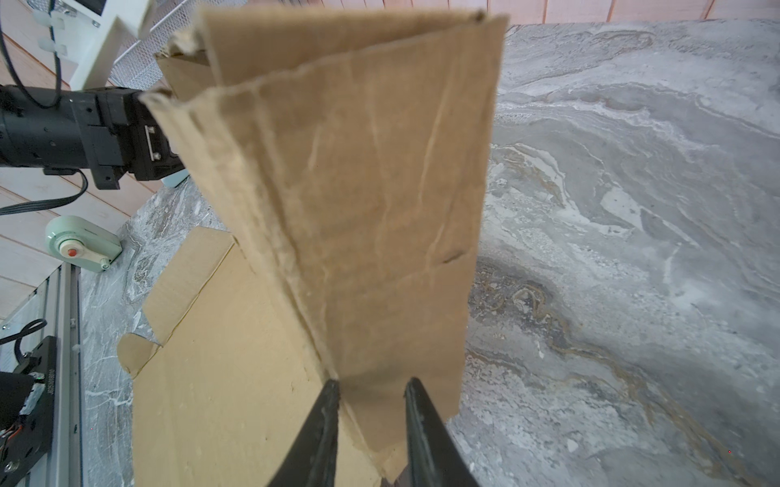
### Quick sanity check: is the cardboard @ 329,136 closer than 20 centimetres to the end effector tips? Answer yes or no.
yes

